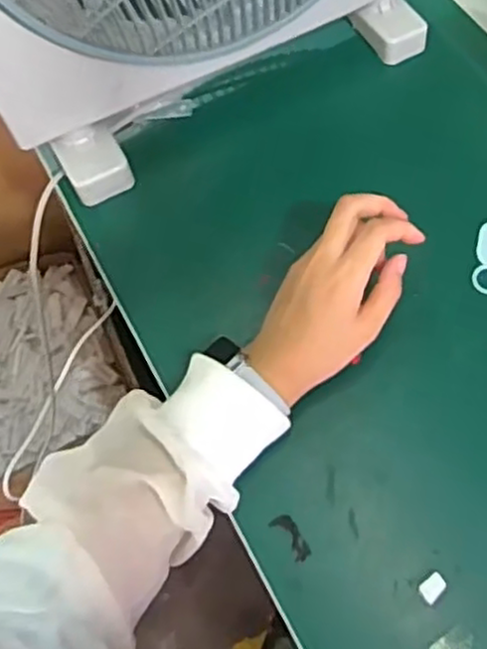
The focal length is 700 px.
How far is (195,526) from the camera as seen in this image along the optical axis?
0.42 meters

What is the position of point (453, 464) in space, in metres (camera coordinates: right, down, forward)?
(0.137, 0.090, 0.459)

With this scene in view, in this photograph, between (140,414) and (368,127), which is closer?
(140,414)

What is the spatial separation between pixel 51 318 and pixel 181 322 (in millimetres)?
677

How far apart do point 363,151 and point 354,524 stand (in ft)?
0.97

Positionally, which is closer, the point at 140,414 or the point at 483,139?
the point at 140,414

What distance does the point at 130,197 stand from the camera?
0.56m

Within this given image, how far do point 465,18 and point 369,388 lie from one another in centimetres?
35.4

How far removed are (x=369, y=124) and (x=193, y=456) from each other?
1.049 feet

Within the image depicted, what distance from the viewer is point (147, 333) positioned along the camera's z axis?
517 mm

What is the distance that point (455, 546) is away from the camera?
0.44 m

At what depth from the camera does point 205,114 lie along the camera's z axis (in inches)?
23.14

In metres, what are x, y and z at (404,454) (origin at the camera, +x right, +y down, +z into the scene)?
(0.106, 0.083, 0.465)

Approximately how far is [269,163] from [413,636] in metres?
0.36

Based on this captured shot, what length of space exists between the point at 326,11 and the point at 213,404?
1.069 ft

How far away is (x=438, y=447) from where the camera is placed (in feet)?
1.53

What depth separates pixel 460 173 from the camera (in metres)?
0.54

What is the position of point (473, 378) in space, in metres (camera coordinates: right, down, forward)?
(0.159, 0.037, 0.478)

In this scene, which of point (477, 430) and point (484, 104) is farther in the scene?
point (484, 104)

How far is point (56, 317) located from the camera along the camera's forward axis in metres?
1.17

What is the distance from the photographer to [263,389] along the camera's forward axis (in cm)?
44.8
